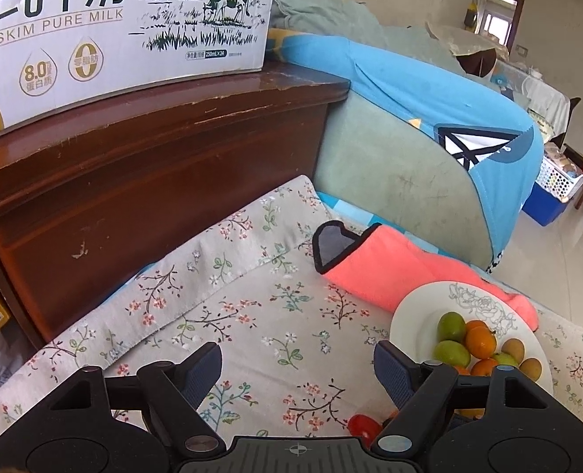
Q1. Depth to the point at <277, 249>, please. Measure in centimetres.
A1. 37.7 centimetres from the camera.

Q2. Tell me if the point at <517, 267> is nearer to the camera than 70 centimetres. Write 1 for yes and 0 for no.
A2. 0

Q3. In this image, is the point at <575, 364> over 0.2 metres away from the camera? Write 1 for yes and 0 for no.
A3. 1

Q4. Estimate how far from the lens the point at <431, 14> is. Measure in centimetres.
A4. 153.4 centimetres.

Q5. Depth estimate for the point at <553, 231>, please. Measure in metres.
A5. Its depth is about 1.438 metres.

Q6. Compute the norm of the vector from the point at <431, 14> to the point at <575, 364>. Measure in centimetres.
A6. I get 201.6 centimetres.

